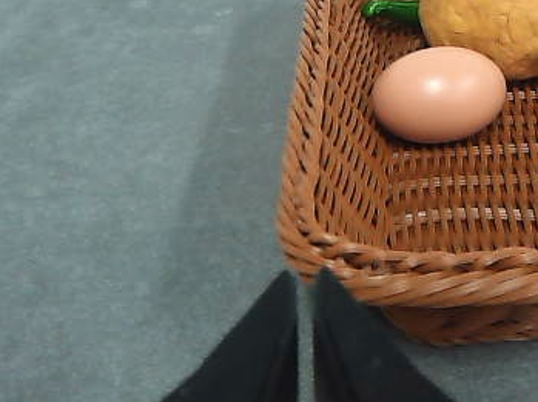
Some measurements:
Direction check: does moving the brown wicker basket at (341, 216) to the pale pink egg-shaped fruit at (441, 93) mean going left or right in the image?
right
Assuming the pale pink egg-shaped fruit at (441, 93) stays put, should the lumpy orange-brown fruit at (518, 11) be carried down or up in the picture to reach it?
down
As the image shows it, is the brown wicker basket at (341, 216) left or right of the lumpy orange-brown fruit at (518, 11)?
left
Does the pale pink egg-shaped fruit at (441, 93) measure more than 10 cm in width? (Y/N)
N
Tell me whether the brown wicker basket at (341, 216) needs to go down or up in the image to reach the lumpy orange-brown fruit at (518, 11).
up
